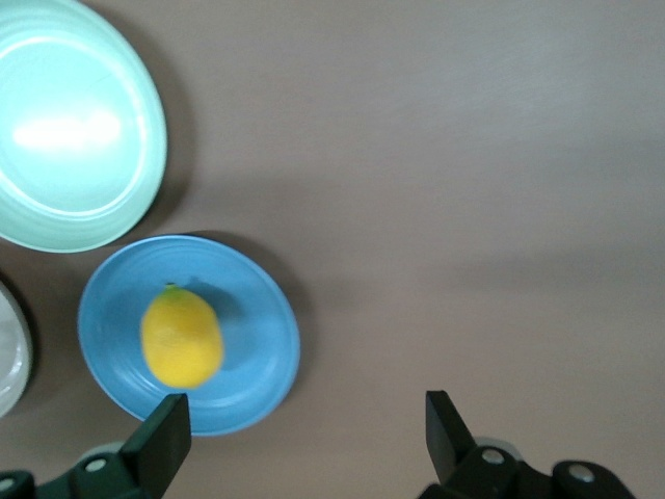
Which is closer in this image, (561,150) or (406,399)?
(561,150)

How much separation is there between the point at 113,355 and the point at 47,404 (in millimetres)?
112

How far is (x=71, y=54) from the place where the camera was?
30.3cm

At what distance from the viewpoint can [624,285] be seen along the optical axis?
34.5 cm

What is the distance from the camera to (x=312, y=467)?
16.27 inches

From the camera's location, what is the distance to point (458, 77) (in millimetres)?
307

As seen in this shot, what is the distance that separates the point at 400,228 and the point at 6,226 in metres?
0.325

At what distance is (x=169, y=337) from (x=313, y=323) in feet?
0.403

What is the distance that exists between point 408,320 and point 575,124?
8.23 inches

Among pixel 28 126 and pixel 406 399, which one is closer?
pixel 28 126

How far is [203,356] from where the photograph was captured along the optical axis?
1.061 ft

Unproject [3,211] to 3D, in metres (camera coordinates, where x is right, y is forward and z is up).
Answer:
(-0.273, 0.328, 0.033)

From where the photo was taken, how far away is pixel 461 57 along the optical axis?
0.995 feet

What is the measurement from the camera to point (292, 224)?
1.130ft

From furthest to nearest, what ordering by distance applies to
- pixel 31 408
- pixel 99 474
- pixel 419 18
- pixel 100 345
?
pixel 31 408 → pixel 100 345 → pixel 419 18 → pixel 99 474

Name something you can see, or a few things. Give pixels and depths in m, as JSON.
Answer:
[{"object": "lemon", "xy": [183, 336], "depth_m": 0.316}, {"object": "blue plate", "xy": [255, 343], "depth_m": 0.364}]

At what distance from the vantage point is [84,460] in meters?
0.104

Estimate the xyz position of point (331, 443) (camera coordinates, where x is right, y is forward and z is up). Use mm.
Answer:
(-3, 404, -194)
